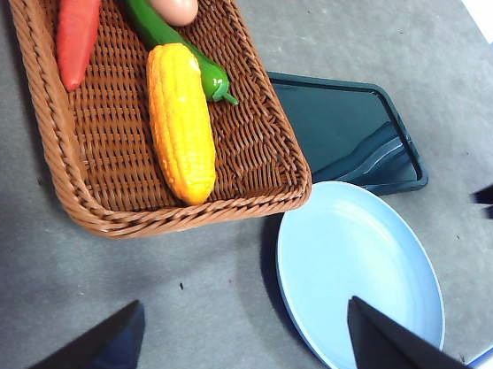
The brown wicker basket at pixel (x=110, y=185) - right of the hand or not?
no
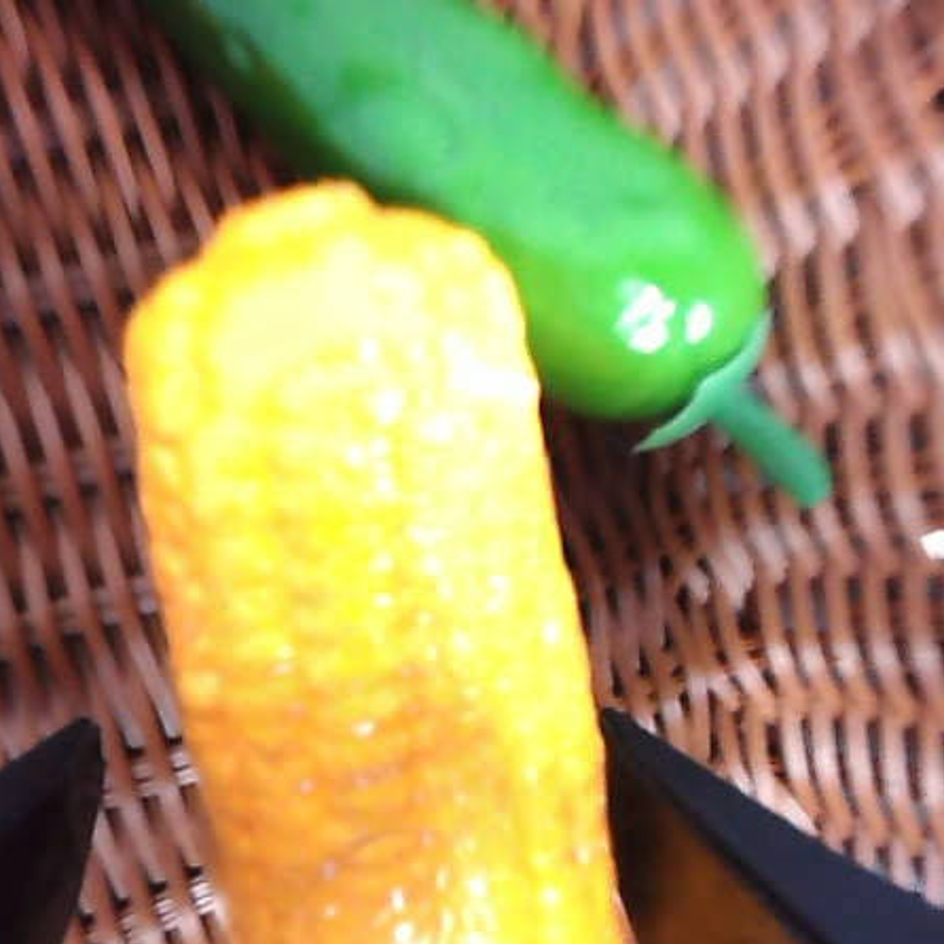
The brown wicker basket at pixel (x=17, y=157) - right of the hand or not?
no
